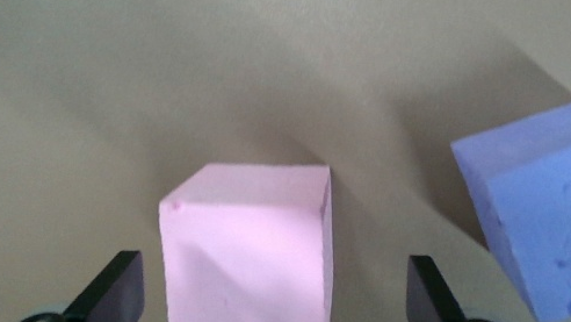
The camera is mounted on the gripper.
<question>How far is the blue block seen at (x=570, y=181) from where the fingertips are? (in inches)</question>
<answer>approx. 4.3in</answer>
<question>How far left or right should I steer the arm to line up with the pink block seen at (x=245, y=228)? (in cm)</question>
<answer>left: 1.2cm</answer>
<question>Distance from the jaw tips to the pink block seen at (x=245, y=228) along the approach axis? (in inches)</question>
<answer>approx. 0.3in</answer>
